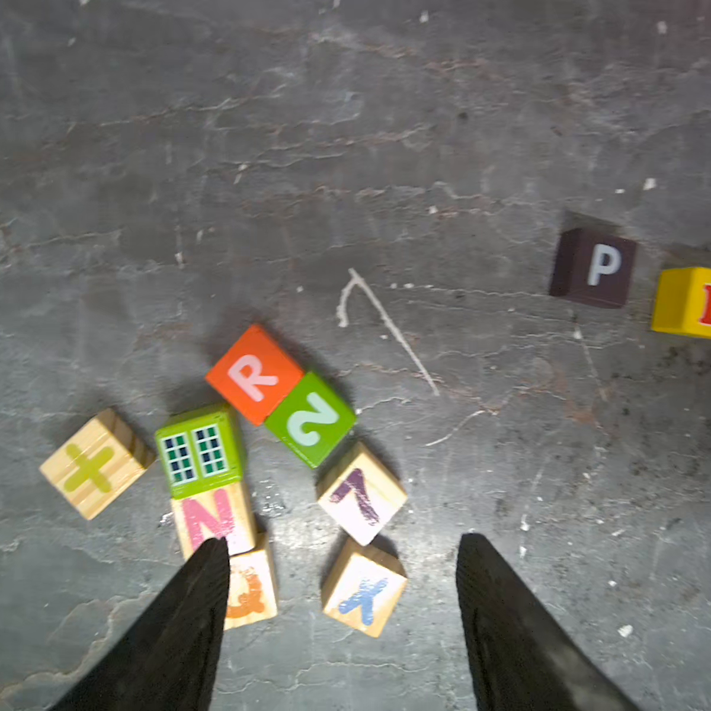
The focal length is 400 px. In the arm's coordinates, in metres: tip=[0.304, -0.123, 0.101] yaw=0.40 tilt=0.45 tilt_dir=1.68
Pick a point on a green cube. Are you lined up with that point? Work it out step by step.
Green cube: pixel (311, 420)
Where the gripper would land: (321, 457)
Offset right in the picture: about -0.004 m
Offset up in the picture: about 0.015 m
Picture right, in the arm's axes = (cos(yaw), sin(yaw)) = (cos(0.40), sin(0.40)) = (0.921, 0.389)
Picture up, in the arm's axes = (-sin(yaw), cos(yaw)) = (-0.389, 0.921)
Move = offset right * picture right + offset up * picture up = -0.004 * (0.921, 0.389) + 0.015 * (-0.389, 0.921) = (-0.010, 0.012) m
Target = tip + move = (0.304, -0.123) + (-0.010, 0.012) = (0.294, -0.111) m
Length of the move = sqrt((-0.010)^2 + 0.012^2) = 0.016 m
Lined up (within 0.02 m)? 0.016 < 0.02, so yes
